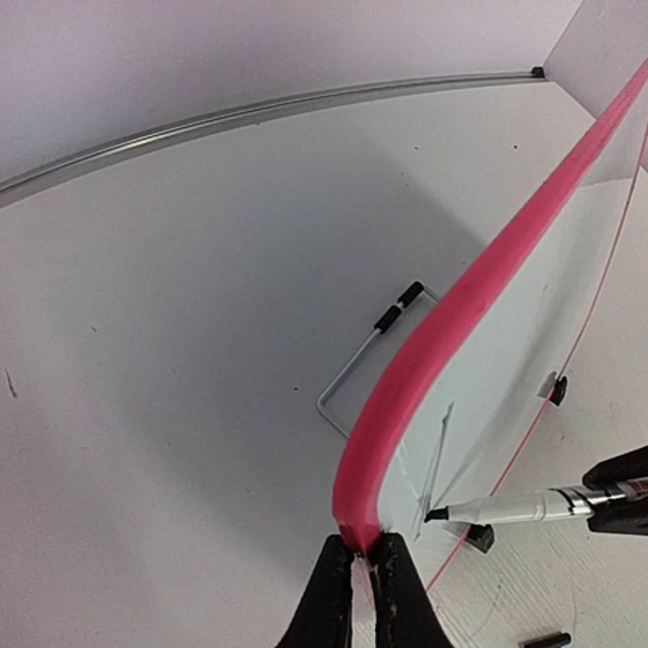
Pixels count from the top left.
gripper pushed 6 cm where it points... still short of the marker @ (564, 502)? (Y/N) N
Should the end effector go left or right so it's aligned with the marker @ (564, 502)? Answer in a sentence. The lateral correction needed for the marker @ (564, 502) is to the right.
